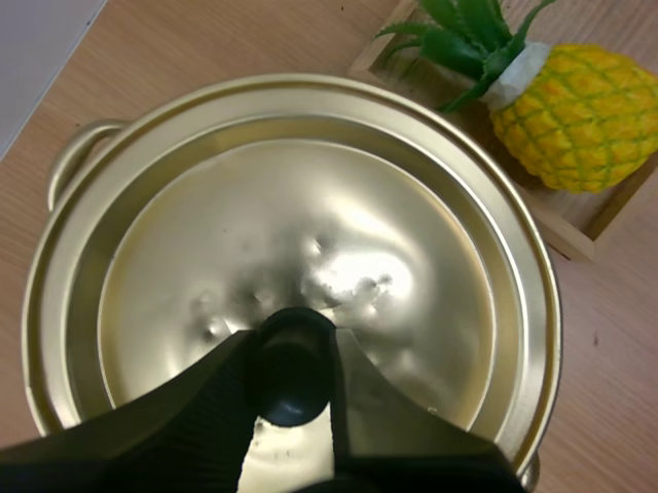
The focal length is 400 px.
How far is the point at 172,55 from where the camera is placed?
0.233 metres

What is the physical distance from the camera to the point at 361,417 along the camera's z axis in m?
0.064

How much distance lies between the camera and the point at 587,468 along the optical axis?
0.228 meters

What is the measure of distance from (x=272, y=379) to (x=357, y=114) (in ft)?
0.268

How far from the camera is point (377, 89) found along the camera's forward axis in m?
0.121

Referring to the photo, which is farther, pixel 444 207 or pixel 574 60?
pixel 574 60

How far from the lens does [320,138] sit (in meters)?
0.133

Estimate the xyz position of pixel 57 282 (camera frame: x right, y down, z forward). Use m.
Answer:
(-0.089, 0.012, 0.126)

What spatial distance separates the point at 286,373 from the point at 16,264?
231 millimetres

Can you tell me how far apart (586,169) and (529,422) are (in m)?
0.107

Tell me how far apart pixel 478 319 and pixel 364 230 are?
5.1 cm

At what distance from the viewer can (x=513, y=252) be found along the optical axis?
12.8 cm

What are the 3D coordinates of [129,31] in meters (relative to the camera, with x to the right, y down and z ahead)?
(-0.122, -0.127, 0.233)

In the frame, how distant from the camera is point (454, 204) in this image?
0.133 meters

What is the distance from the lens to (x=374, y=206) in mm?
137

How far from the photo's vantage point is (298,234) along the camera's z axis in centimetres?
13.8

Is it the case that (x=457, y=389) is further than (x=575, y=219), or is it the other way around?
(x=575, y=219)

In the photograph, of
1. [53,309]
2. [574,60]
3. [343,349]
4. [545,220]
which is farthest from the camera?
[545,220]

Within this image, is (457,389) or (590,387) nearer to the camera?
(457,389)

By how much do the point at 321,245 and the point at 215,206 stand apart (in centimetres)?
3.8

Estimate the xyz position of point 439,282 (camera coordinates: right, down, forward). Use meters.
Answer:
(0.036, 0.013, 0.140)

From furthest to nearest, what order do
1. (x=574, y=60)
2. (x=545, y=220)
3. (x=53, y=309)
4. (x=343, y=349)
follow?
(x=545, y=220) → (x=574, y=60) → (x=53, y=309) → (x=343, y=349)

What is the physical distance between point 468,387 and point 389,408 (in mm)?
82
